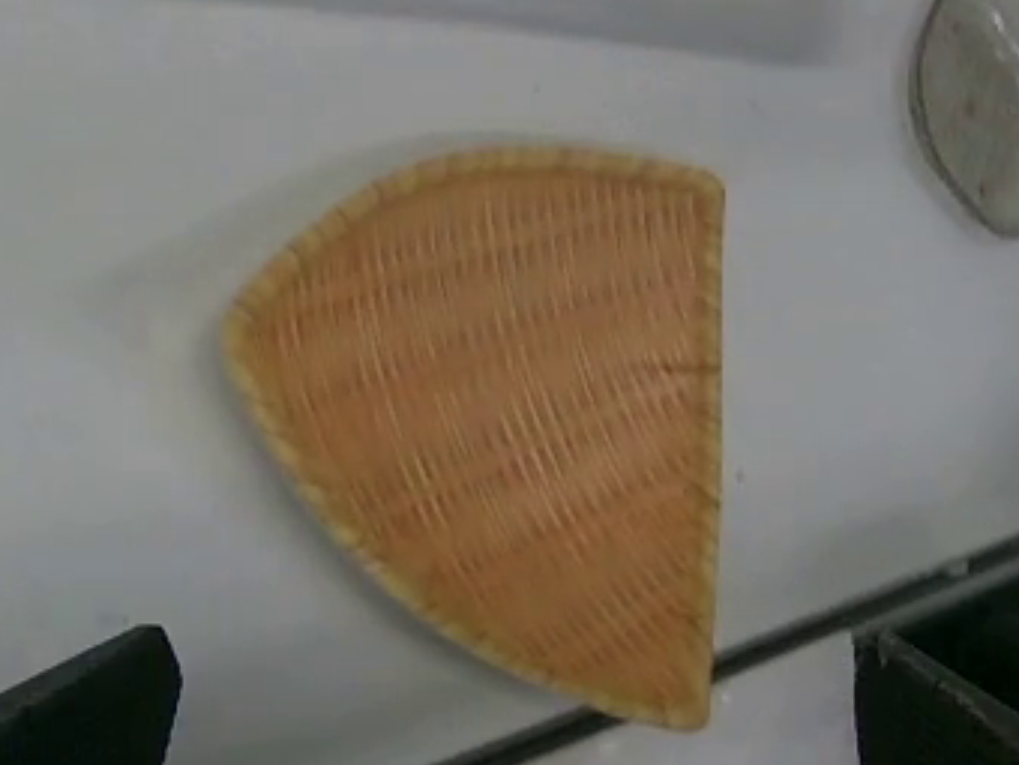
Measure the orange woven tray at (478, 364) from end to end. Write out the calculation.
Real size ~ 17.8 cm
Endpoints: (469, 650), (474, 155)
Apparent size = sqrt((474 - 469)**2 + (650 - 155)**2) = 495 px
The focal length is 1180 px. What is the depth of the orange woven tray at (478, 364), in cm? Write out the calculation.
Distance = focal length * real size / apparent size = 1180 * 17.8 / 495 = 42.4 cm
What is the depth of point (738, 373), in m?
0.54
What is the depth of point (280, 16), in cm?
40.5
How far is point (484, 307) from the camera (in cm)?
44.6
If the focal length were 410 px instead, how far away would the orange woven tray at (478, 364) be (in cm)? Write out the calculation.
Distance = focal length * real size / apparent size = 410 * 17.8 / 495 = 14.7 cm
